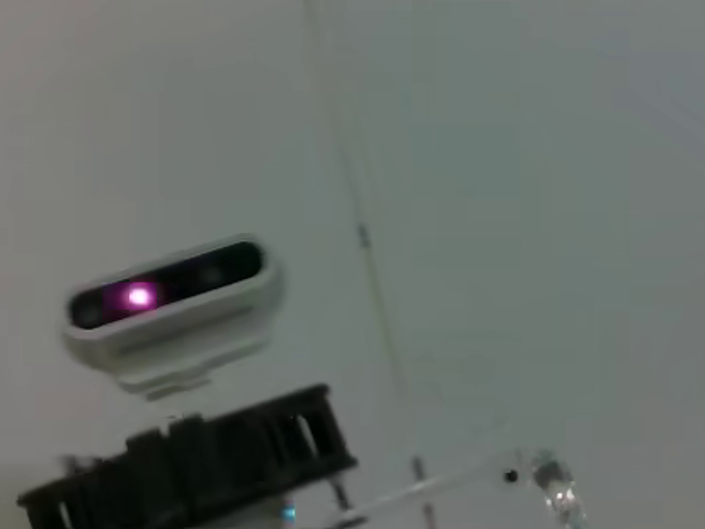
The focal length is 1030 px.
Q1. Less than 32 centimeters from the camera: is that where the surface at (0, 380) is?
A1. no

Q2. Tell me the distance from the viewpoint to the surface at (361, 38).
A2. The surface at (361, 38) sits about 69.8 centimeters away.

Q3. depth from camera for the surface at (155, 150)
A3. The surface at (155, 150) sits about 69.9 centimeters away.

